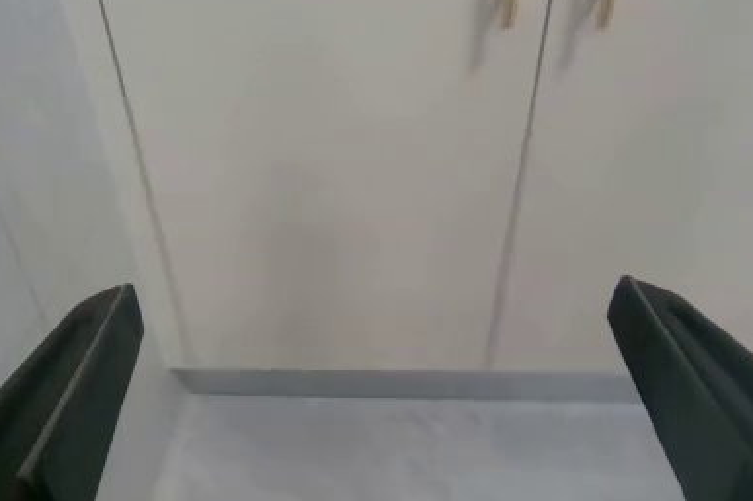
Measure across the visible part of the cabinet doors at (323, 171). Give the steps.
Physical size: about 34.0 cm
Endpoints: (141, 171), (517, 171)
Apparent size = 517 - 141 = 376 px
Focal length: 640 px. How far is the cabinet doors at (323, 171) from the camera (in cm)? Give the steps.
Depth = focal length * physical size / apparent size = 640 * 34.0 / 376 = 57.9 cm
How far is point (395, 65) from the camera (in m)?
0.513
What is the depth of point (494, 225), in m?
0.609
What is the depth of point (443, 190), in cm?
58.5
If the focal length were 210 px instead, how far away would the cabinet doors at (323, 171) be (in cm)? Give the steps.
Depth = focal length * physical size / apparent size = 210 * 34.0 / 376 = 19.0 cm
